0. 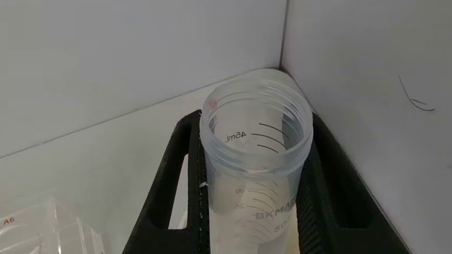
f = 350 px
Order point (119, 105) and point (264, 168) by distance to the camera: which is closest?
point (264, 168)

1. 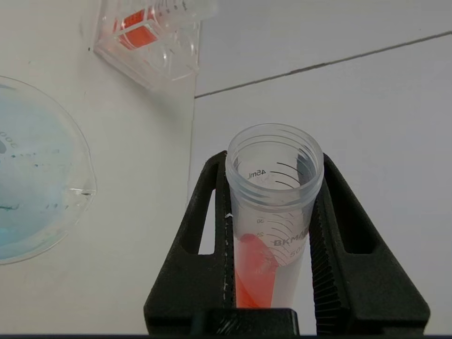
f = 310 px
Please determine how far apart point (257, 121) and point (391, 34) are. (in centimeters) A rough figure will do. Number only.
19

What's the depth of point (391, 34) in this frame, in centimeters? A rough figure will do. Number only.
35

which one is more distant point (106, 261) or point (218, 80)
point (218, 80)

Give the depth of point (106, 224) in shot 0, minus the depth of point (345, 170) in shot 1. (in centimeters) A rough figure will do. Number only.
-7

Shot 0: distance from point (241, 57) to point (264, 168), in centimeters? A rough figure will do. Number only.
20

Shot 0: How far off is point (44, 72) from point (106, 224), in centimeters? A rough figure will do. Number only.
12

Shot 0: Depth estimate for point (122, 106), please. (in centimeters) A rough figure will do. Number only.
30

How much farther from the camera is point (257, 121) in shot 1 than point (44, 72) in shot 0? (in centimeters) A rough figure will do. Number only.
16

